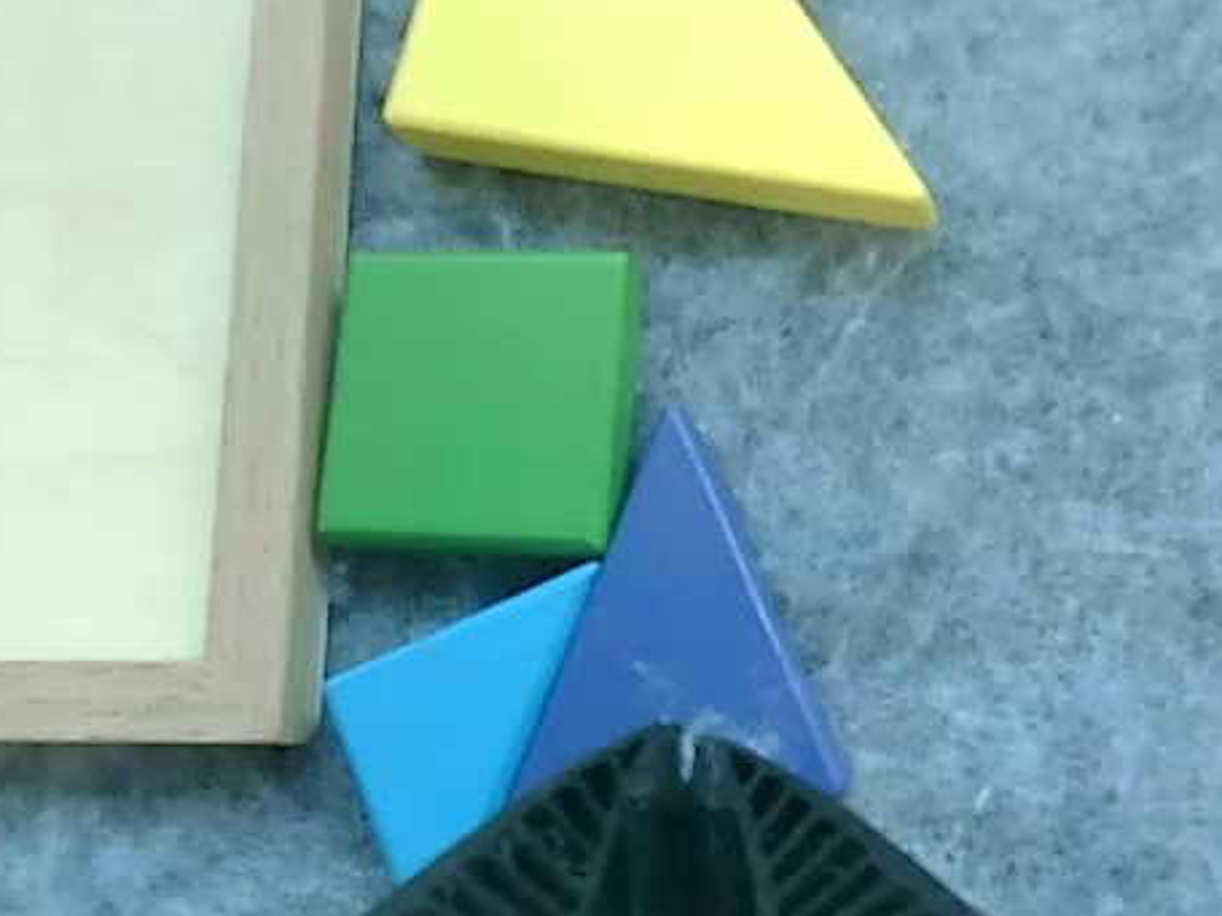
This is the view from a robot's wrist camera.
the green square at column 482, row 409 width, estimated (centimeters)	3.5
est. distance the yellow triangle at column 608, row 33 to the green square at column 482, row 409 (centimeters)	4.6
